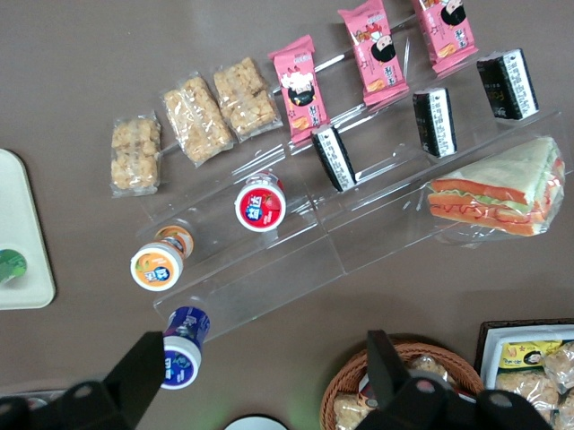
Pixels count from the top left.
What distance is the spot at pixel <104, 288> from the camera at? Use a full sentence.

From the look of it, the spot at pixel <104, 288> is 58.1 centimeters from the camera.

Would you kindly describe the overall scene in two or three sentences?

A clear tiered stand on a grey-brown surface holds an assortment of packaged items, including pink packets, small black packages, round-lidded containers and a wrapped sandwich. Clear-wrapped light brown snacks sit at its upper left, and part of a white tray is visible at the left edge. A basket and a dark-edged box with more packaged food are at the lower right, with dark gripper parts along the bottom.

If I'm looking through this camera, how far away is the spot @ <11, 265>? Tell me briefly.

The depth at the spot @ <11, 265> is 53.5 centimeters.

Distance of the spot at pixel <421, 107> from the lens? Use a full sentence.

The camera sees the spot at pixel <421, 107> at a depth of 39.7 centimeters.

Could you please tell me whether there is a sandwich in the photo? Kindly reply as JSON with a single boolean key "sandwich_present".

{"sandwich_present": true}

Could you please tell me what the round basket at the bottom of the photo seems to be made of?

Woven wicker or a similar material

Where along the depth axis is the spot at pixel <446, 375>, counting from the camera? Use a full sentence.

The camera sees the spot at pixel <446, 375> at a depth of 60.4 centimeters.

